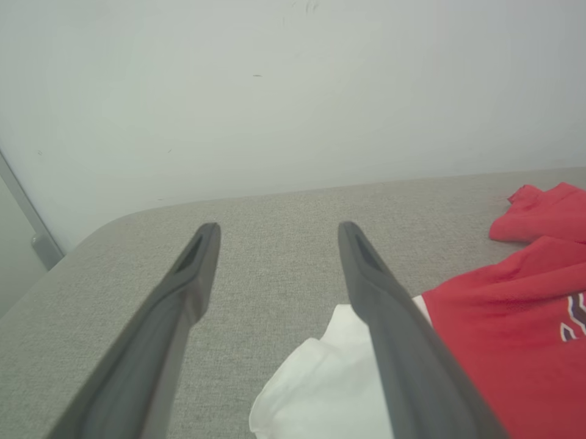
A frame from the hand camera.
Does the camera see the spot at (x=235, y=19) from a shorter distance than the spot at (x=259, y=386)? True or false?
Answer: False
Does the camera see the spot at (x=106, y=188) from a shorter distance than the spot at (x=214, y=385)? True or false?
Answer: False
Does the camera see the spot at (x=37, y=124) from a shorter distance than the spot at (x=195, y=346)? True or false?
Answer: False
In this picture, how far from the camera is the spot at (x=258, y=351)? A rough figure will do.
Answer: 23 cm
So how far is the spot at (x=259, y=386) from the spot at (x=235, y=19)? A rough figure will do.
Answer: 54 cm
